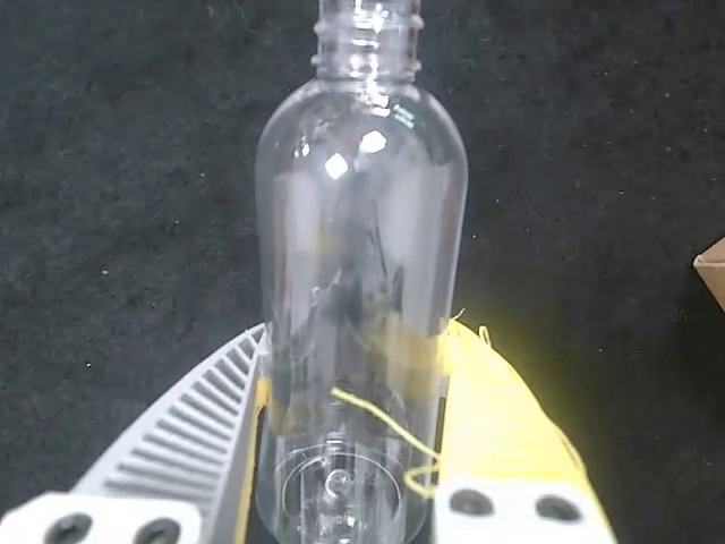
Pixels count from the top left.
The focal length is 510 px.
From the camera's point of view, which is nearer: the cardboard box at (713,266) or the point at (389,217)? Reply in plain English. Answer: The point at (389,217) is nearer.
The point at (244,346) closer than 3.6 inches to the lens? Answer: no
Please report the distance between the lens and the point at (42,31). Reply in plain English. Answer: I'd estimate 7.0 inches.
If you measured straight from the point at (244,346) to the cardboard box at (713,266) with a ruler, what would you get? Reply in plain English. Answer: Close to 6.4 inches.
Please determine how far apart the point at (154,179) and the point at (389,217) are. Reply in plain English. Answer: Around 4.3 inches.
